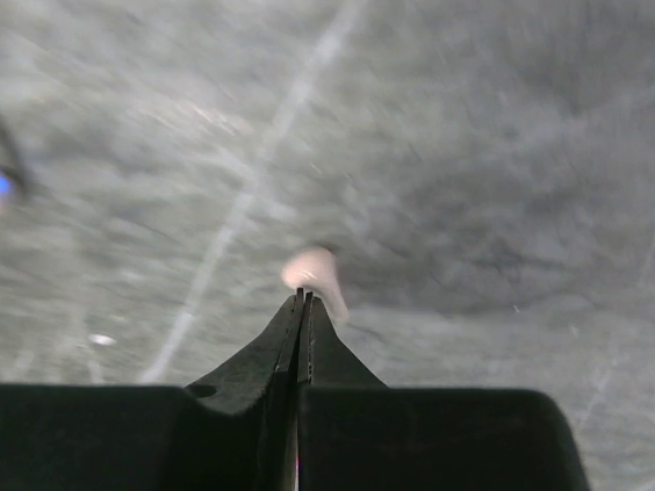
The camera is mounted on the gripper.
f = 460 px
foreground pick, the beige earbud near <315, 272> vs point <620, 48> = point <620, 48>
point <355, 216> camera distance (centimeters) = 14.8
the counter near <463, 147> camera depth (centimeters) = 13.4
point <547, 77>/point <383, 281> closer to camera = point <547, 77>
